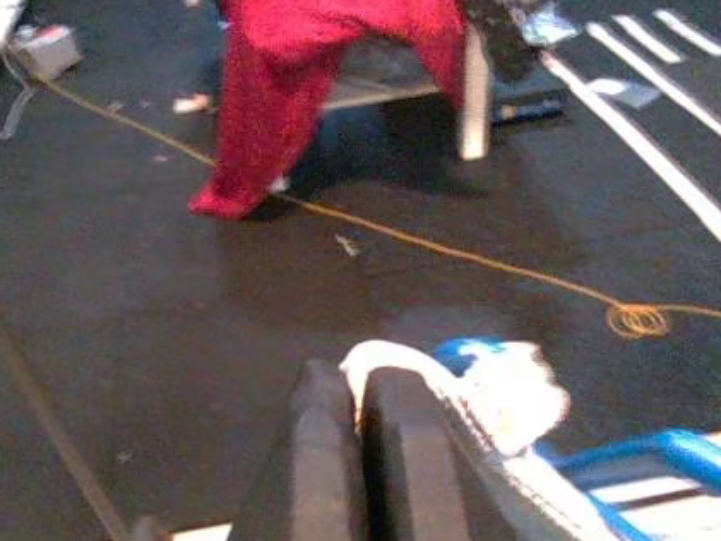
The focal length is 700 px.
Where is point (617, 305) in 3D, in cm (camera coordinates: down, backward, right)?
(6.1, -121.4, 43.1)

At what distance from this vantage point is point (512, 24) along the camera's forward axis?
3.738 ft

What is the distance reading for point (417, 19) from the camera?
119.0cm

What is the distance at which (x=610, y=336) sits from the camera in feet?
3.80

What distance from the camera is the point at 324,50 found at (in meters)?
1.17

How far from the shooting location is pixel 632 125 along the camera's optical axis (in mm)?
1636

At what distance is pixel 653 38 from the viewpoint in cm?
198.5

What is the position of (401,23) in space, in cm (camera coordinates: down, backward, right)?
(-41.2, -119.1, 6.7)

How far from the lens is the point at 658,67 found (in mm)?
1861

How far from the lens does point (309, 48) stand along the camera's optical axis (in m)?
1.16

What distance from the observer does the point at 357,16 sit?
3.846 feet
